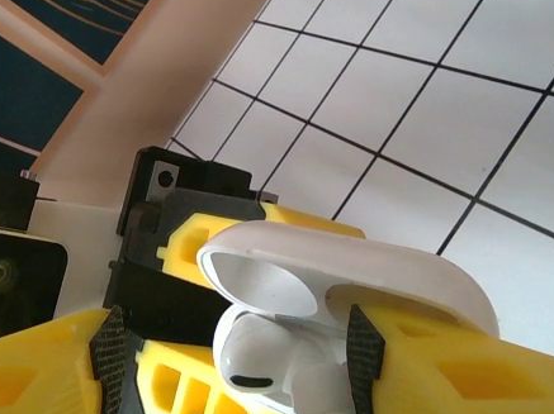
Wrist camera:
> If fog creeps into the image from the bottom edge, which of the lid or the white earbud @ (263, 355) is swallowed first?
the white earbud
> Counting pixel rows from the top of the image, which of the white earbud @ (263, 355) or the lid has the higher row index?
the white earbud
